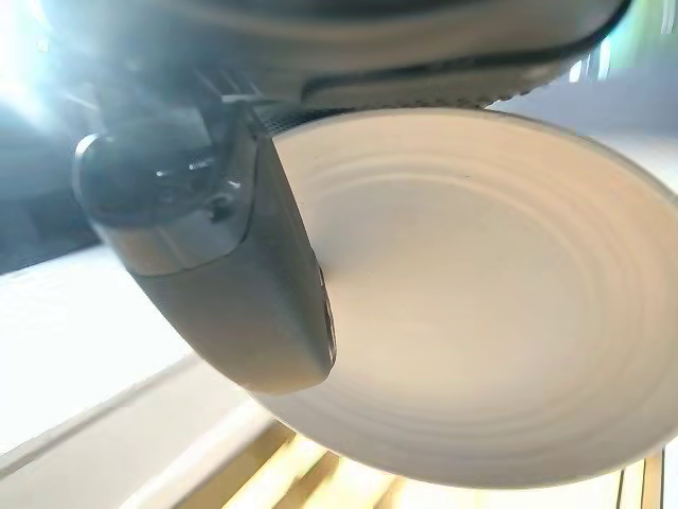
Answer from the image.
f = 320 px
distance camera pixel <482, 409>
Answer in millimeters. 152 mm.
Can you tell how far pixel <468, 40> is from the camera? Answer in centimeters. 9.8 cm.
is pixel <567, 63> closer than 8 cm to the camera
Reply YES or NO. NO.
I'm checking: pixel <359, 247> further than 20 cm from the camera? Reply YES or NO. NO.
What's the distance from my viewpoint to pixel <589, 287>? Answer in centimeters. 10.2 cm.
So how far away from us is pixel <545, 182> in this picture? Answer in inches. 3.6 in.
